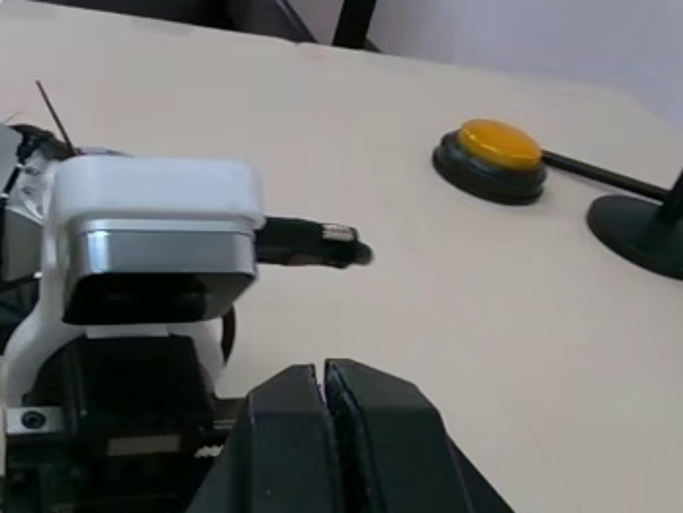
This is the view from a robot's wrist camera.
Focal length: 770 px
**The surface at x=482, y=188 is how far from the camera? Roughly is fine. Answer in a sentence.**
Relative to the camera, the surface at x=482, y=188 sits at a depth of 0.58 metres.

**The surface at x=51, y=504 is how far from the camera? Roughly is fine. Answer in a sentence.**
Relative to the camera, the surface at x=51, y=504 sits at a depth of 0.18 metres.

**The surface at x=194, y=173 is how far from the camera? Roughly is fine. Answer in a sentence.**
Relative to the camera, the surface at x=194, y=173 sits at a depth of 0.17 metres.

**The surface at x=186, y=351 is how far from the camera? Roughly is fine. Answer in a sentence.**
Relative to the camera, the surface at x=186, y=351 sits at a depth of 0.20 metres.

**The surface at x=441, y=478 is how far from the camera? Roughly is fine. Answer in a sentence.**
Relative to the camera, the surface at x=441, y=478 sits at a depth of 0.07 metres.

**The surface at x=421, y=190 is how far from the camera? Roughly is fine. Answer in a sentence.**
Relative to the camera, the surface at x=421, y=190 sits at a depth of 0.57 metres.

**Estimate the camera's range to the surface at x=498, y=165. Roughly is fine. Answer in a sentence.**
The z-distance from the camera to the surface at x=498, y=165 is 0.58 metres.

